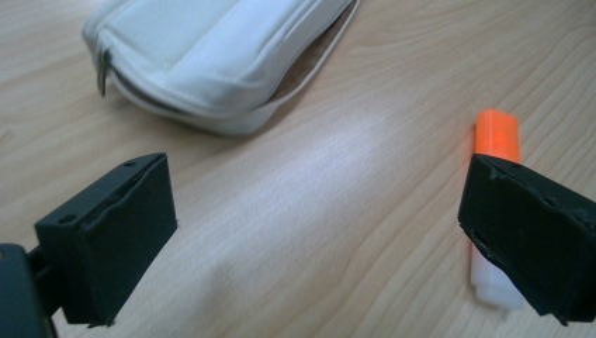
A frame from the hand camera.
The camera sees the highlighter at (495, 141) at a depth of 189 millimetres.
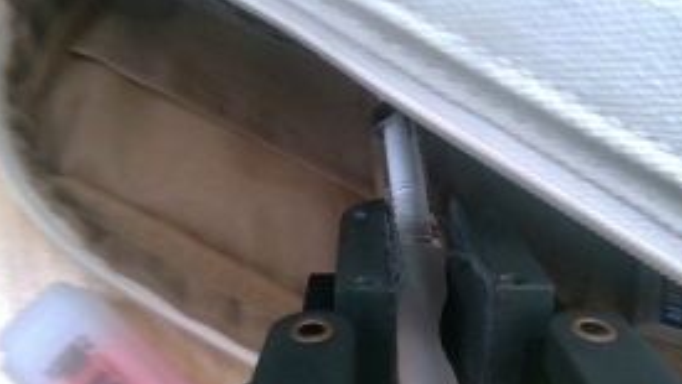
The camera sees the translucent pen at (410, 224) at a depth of 92 millimetres.
